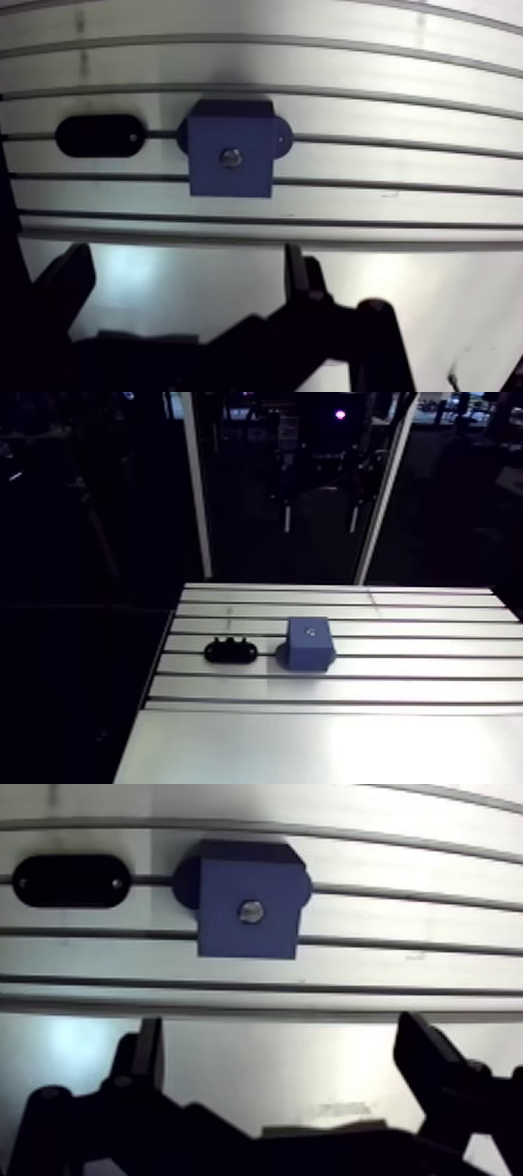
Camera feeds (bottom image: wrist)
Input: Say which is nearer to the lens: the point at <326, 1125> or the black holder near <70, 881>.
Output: the black holder near <70, 881>
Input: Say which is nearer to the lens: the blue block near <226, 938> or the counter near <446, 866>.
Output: the blue block
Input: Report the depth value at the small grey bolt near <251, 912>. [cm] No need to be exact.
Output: about 35 centimeters
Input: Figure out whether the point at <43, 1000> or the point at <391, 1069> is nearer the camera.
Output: the point at <43, 1000>
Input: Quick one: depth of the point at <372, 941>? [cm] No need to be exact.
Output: about 46 centimeters
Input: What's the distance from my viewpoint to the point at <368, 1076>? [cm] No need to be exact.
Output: about 52 centimeters
